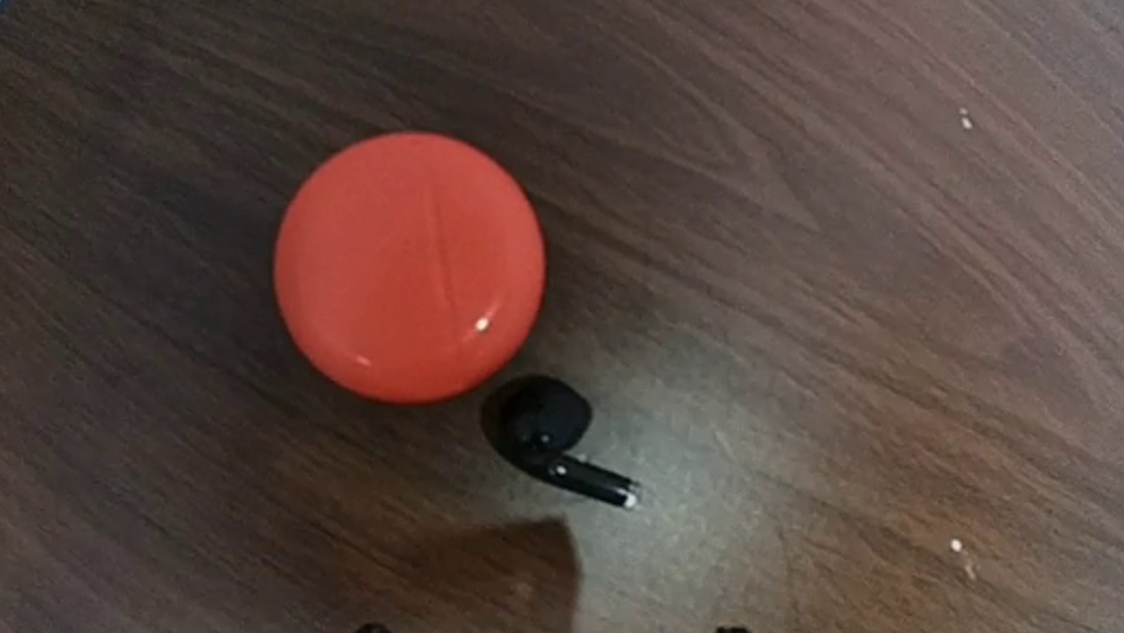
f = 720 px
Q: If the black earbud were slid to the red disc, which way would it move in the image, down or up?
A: Up
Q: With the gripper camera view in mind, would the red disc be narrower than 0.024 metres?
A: No
